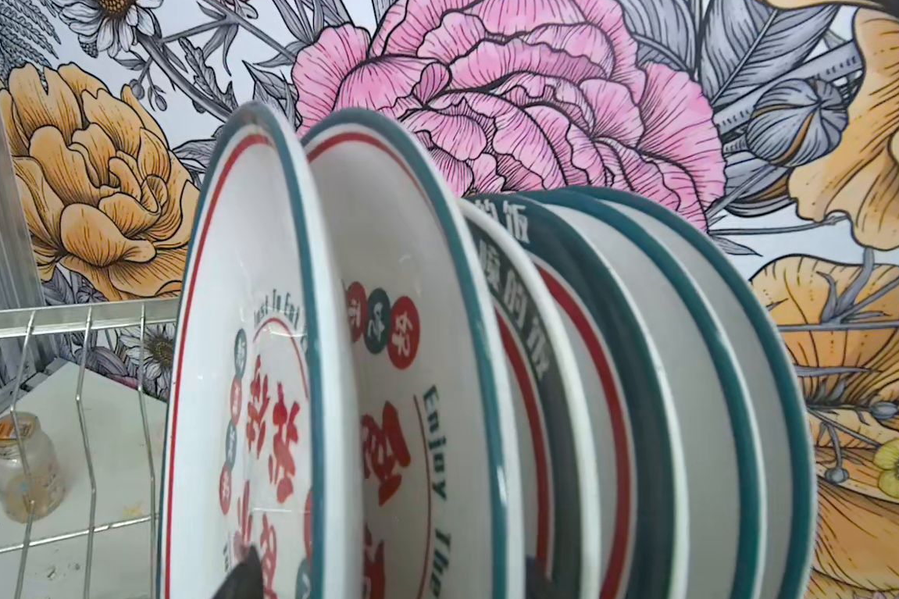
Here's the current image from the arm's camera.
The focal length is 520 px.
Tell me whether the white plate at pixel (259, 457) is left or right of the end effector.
left
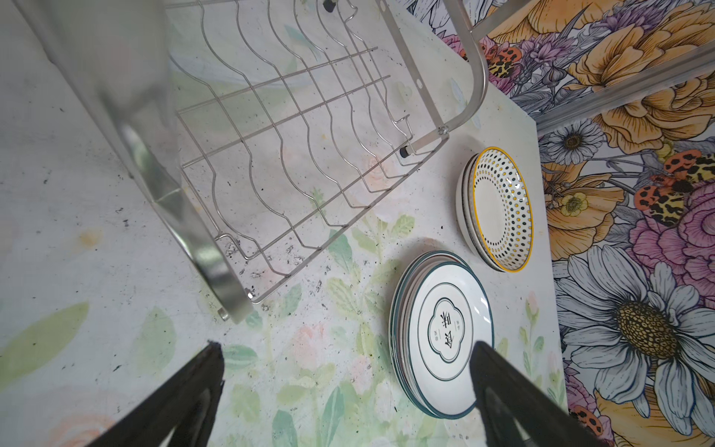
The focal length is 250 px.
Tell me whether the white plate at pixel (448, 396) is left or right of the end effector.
right
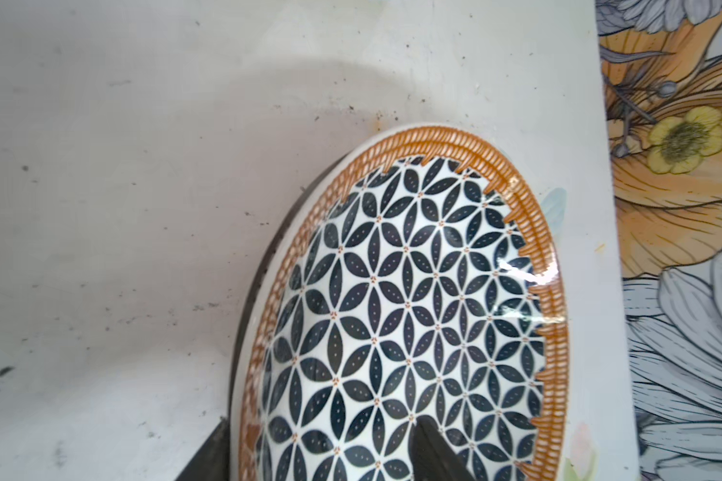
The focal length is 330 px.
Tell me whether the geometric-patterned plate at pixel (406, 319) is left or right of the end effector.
right
